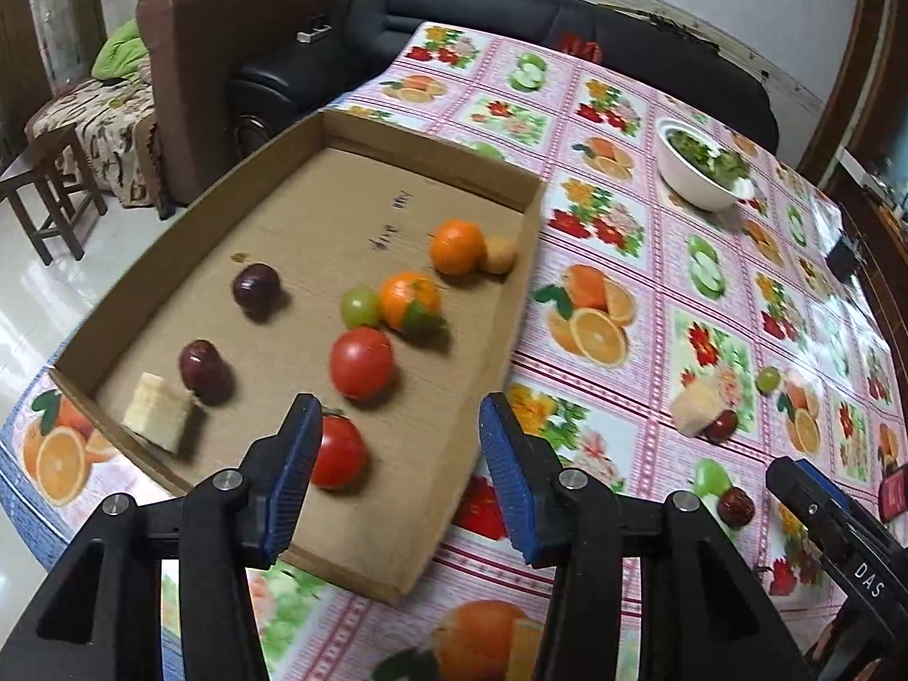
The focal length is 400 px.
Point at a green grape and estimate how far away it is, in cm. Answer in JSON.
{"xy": [360, 306], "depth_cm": 21.5}
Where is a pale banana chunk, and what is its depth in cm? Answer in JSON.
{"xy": [156, 420], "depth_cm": 15.6}
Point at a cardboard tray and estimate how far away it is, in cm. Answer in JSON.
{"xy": [520, 290], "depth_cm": 22.1}
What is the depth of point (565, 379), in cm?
22.6
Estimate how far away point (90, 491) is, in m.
0.147
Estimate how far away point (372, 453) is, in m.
0.186
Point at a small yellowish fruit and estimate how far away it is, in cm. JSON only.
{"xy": [497, 254], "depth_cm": 25.6}
